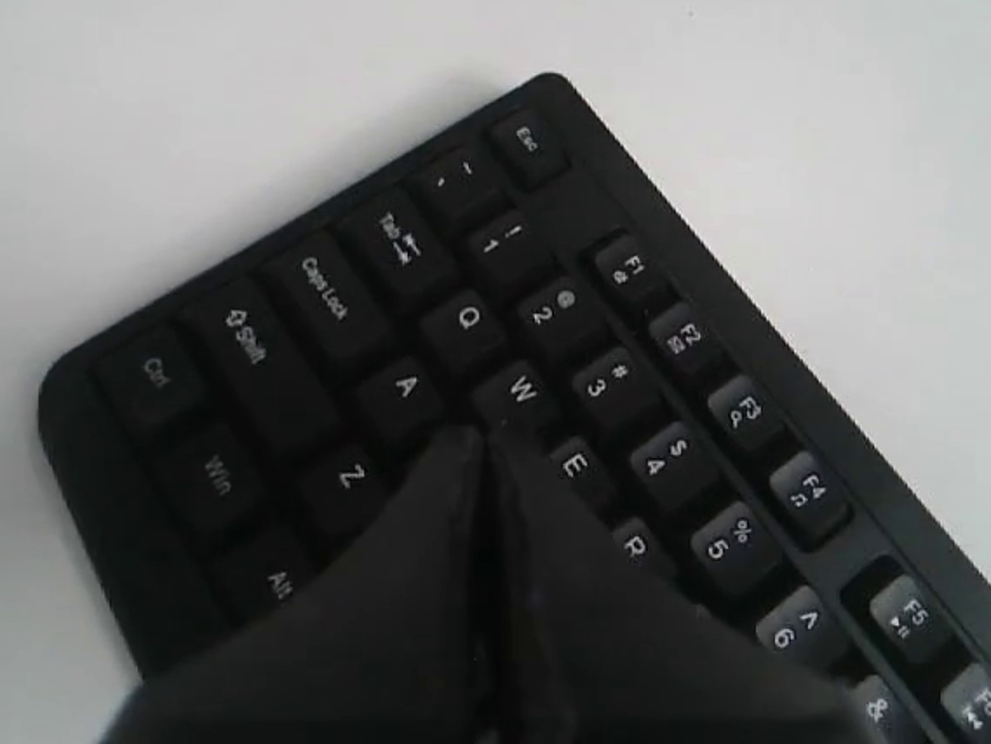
Q1. Work out how far the key @ (739, 553) is from the camera's viewpoint. Use metres. No need to be exact. Leave out the unit.
A1. 0.17

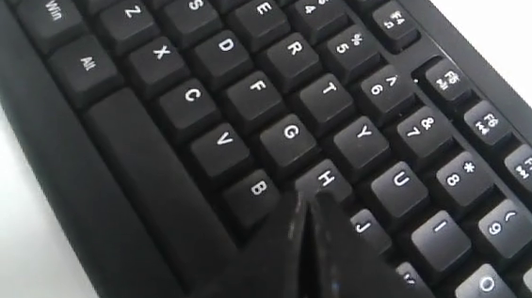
Q2. Work out how far the key @ (87, 73) is from the camera's viewpoint. Use metres. No need to be exact. Leave out the unit.
A2. 0.15

